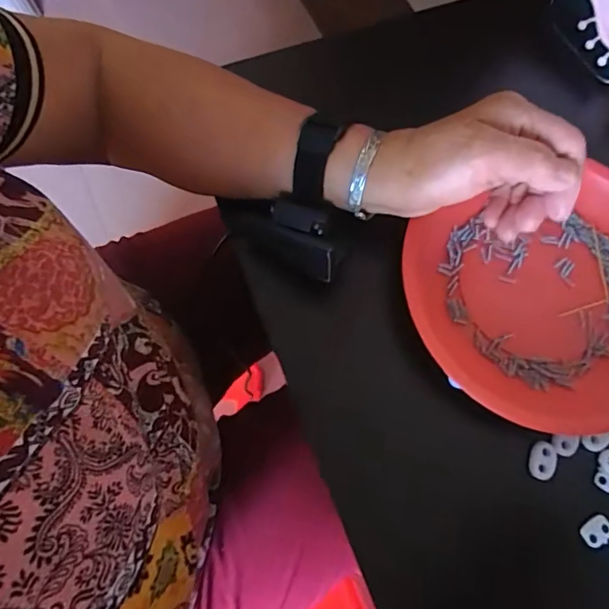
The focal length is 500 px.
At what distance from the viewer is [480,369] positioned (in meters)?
0.329

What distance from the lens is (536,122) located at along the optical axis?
253 mm

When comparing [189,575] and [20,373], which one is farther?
[189,575]

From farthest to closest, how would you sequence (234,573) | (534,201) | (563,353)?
1. (234,573)
2. (563,353)
3. (534,201)

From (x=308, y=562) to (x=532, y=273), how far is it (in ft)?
0.864

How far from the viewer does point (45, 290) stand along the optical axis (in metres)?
0.249

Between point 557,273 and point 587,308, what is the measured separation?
0.031 metres

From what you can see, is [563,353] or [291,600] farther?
[291,600]

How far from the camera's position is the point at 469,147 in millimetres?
245

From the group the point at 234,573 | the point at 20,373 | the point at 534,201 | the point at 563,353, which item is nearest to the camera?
the point at 20,373

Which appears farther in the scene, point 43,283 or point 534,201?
point 534,201

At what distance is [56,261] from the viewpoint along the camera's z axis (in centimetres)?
25.6

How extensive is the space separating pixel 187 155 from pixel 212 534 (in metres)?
0.269

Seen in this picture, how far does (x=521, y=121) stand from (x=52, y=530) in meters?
0.286

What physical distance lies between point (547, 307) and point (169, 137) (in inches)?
11.09

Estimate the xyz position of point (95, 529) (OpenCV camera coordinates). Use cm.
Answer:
(-8.8, 9.3, 22.7)

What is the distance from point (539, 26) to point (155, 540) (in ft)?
1.531

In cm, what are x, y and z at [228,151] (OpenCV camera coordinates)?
(-4.8, -9.9, 31.4)

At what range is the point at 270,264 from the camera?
0.357 metres

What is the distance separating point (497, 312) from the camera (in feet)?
1.138

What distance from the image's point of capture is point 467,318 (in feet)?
1.135

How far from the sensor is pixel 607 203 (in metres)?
0.359

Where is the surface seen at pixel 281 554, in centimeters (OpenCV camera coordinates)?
(-1.6, 17.6, 38.5)
